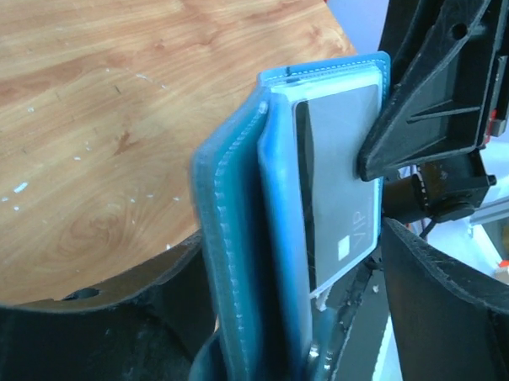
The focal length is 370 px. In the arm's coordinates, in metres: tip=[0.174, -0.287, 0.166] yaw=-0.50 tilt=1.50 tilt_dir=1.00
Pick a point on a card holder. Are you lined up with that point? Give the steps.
Card holder: pixel (233, 230)
Spot straight below the gripper: (306, 225)
Gap right in the image ~ -0.065 m
Gap up in the image ~ -0.042 m
Image right, in the arm's axes = (cos(yaw), sin(yaw)) = (cos(-0.50), sin(-0.50)) = (0.878, -0.479)
Image up, in the arm's axes = (-sin(yaw), cos(yaw)) = (0.479, 0.878)
Move = gap right * image right + gap up * image up = -0.065 * (0.878, -0.479) + (-0.042) * (0.479, 0.878) = (-0.077, -0.006) m
Goal = tip + move = (0.174, -0.287) + (-0.077, -0.006) = (0.097, -0.293) m
Distance to move = sqrt((-0.077)**2 + (-0.006)**2) = 0.077 m
Lined up (within 0.02 m)? 0.077 >= 0.02, so no
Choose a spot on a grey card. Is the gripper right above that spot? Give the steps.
Grey card: pixel (342, 179)
Spot straight below the gripper: (306, 225)
Gap right in the image ~ 0.009 m
Gap up in the image ~ 0.021 m
Image right, in the arm's axes = (cos(yaw), sin(yaw)) = (cos(-0.50), sin(-0.50)) = (0.878, -0.479)
Image up, in the arm's axes = (-sin(yaw), cos(yaw)) = (0.479, 0.878)
Move = gap right * image right + gap up * image up = 0.009 * (0.878, -0.479) + 0.021 * (0.479, 0.878) = (0.018, 0.014) m
Goal = tip + move = (0.174, -0.287) + (0.018, 0.014) = (0.192, -0.273) m
Distance to move = sqrt(0.018**2 + 0.014**2) = 0.023 m
Lined up (within 0.02 m)? 0.023 >= 0.02, so no
